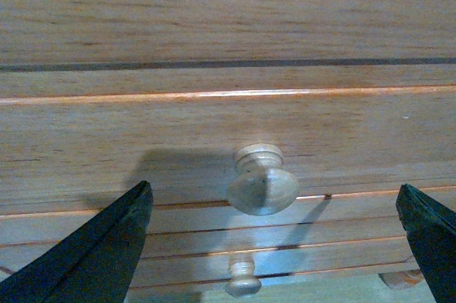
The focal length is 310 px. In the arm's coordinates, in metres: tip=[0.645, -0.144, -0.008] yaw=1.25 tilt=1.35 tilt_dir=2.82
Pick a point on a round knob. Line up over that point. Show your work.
Round knob: at (264, 188)
Spot straight below the gripper: (273, 195)
Error right in the picture ≈ -0.004 m
Error up in the picture ≈ -0.003 m
Picture right, in the arm's axes = (cos(yaw), sin(yaw)) = (cos(1.25), sin(1.25)) = (0.315, 0.949)
Picture up, in the arm's axes = (-sin(yaw), cos(yaw)) = (-0.949, 0.315)
Move = error right × picture right + error up × picture up = -0.004 × (0.315, 0.949) + (-0.003) × (-0.949, 0.315) = (0.002, -0.005) m
New position = tip + move = (0.645, -0.144) + (0.002, -0.005) = (0.647, -0.149) m
Distance to move = √(0.002² + (-0.005)²) = 0.005 m
Lined up before moving (within 0.02 m)? 0.005 < 0.02, so yes
